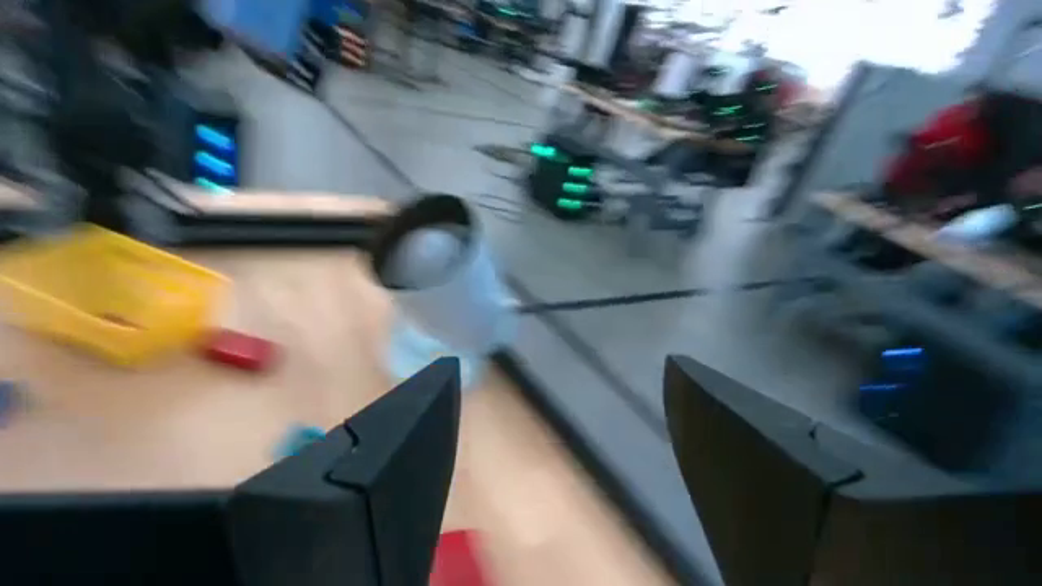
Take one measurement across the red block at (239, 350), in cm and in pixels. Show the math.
Real size: about 6.0 cm
Endpoints: (209, 342), (273, 360)
Size in pixels = sqrt((273 - 209)^2 + (360 - 342)^2) = 66 px
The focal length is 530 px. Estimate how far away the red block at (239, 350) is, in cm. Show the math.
Distance from the camera = focal length * real size / size in pixels = 530 * 6.0 / 66 = 48.2 cm
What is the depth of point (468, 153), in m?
4.25
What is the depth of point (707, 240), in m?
4.29
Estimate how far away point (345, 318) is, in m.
0.61
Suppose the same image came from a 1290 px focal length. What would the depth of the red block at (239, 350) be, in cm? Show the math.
Distance from the camera = focal length * real size / size in pixels = 1290 * 6.0 / 66 = 117.3 cm
